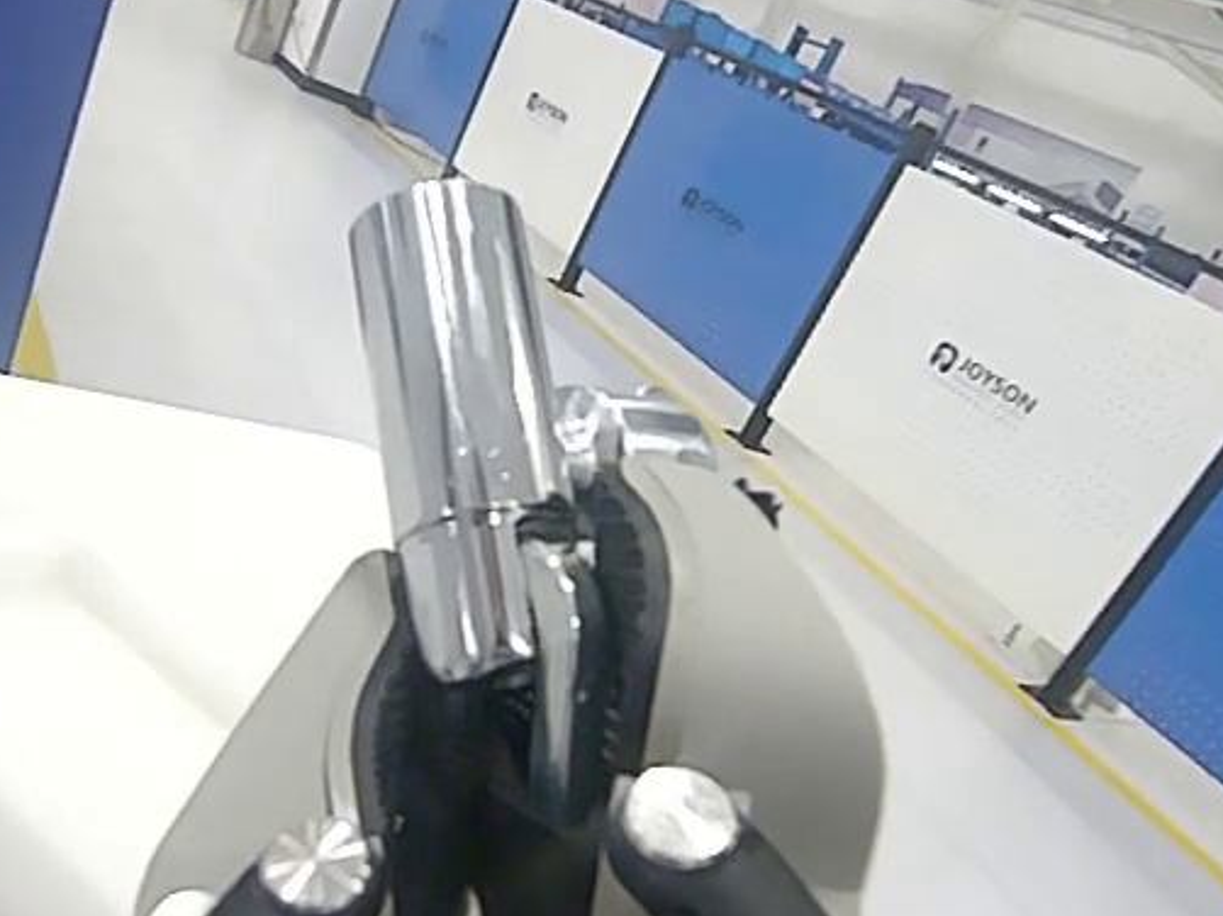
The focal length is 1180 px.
I'm about to grab the chrome cylinder at pixel (444, 286). How wide is it? (Unit: mm) No need to be exact. Tell me briefly.
My estimate is 17 mm.

